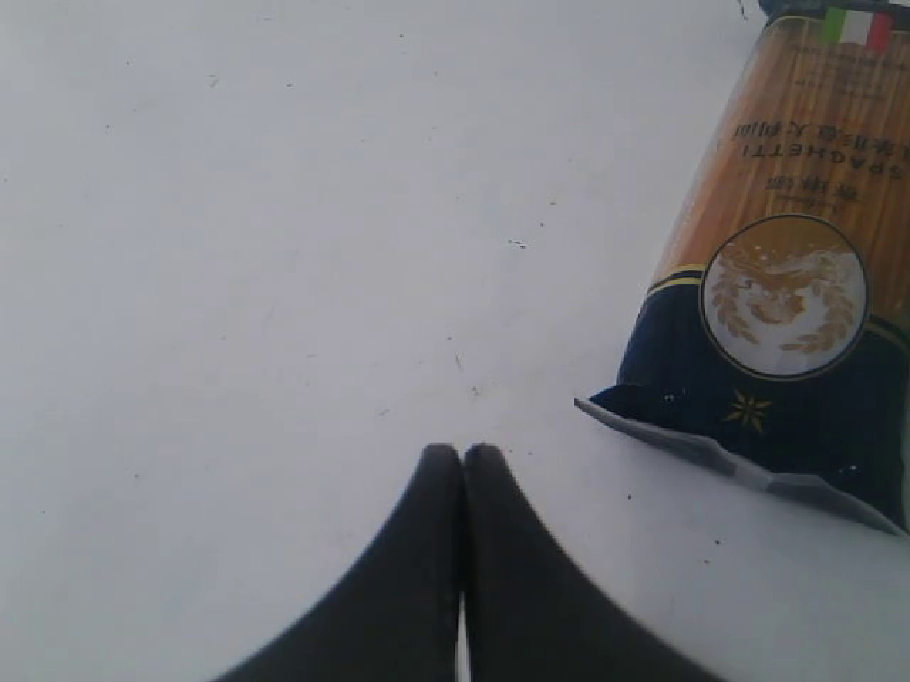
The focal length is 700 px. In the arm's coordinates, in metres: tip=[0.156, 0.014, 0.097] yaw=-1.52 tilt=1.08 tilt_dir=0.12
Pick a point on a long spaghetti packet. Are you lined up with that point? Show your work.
Long spaghetti packet: at (791, 269)
Going straight down, the gripper lands at: (506, 670)
Gap right in the image ≈ 0.108 m
Gap up in the image ≈ 0.121 m
Image right, in the arm's axes = (cos(yaw), sin(yaw)) = (cos(-1.52), sin(-1.52)) = (0.051, -0.999)
Image up, in the arm's axes = (-sin(yaw), cos(yaw)) = (0.999, 0.051)
Move = gap right × image right + gap up × image up = 0.108 × (0.051, -0.999) + 0.121 × (0.999, 0.051) = (0.126, -0.102) m
Target = tip + move = (0.156, 0.014) + (0.126, -0.102) = (0.282, -0.088) m
Distance to move = √(0.126² + (-0.102)²) = 0.162 m
Lined up (within 0.02 m)? 0.162 ≥ 0.02, so no
